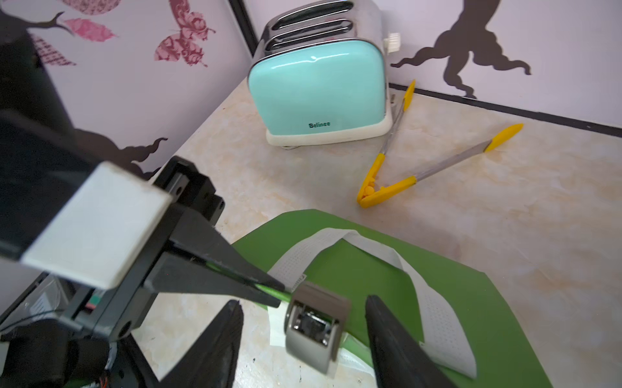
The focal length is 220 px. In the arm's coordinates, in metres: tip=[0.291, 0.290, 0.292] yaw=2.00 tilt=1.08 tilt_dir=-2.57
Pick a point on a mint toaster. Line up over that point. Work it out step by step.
Mint toaster: at (316, 74)
Where the gripper would land: (312, 316)
Offset right in the image ≈ -0.008 m
Offset up in the image ≈ 0.340 m
Image right, in the arm's axes = (cos(yaw), sin(yaw)) = (cos(2.00), sin(2.00)) = (-0.416, 0.909)
Image up, in the arm's axes = (-sin(yaw), cos(yaw)) = (-0.909, -0.416)
Move = offset right × image right + offset up × image up = -0.008 × (-0.416, 0.909) + 0.340 × (-0.909, -0.416) = (-0.306, -0.149) m
Goal = tip + move = (0.291, 0.290) + (-0.306, -0.149) = (-0.015, 0.141) m
Length of the move = √((-0.306)² + (-0.149)²) = 0.340 m
Already lined up (within 0.02 m)? 0.340 ≥ 0.02, so no
